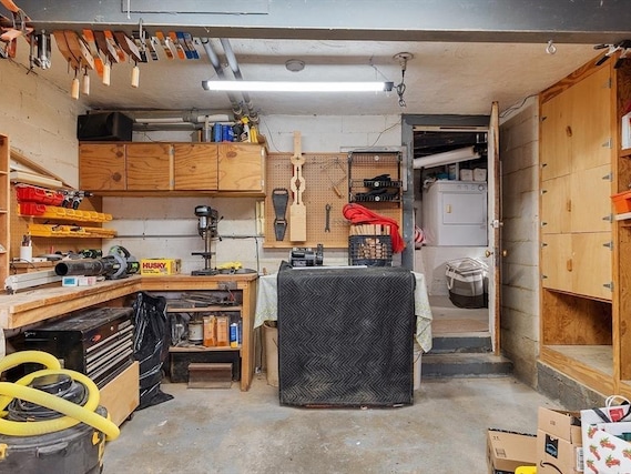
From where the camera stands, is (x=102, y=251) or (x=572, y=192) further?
(x=102, y=251)

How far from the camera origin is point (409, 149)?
388 centimetres

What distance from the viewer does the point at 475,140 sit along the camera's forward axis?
17.5 feet

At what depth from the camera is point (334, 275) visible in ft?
9.38

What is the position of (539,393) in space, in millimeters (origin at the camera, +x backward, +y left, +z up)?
(-3138, -1817, -1268)

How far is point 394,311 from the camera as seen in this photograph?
2.84 meters

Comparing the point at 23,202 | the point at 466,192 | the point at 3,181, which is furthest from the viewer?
the point at 466,192

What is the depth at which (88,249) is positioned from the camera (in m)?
3.54

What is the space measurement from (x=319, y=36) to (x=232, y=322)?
2.41m

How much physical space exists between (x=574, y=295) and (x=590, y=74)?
65.8 inches

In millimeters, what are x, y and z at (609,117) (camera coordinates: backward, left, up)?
(-2551, -1941, 791)

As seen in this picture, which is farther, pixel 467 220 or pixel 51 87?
pixel 467 220

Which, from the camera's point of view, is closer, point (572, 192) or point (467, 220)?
point (572, 192)

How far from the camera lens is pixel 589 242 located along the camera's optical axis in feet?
8.88

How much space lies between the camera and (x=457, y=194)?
5.66 metres

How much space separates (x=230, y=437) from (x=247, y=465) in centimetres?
35

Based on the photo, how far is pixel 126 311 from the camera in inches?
106

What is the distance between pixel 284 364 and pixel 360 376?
1.87ft

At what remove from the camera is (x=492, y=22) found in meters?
1.79

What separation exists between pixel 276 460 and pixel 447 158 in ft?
14.8

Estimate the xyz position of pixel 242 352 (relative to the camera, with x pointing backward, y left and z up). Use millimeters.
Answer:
(-3243, 608, -959)

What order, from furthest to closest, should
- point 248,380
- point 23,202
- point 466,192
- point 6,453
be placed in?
point 466,192
point 248,380
point 23,202
point 6,453

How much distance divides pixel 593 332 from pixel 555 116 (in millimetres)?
1812
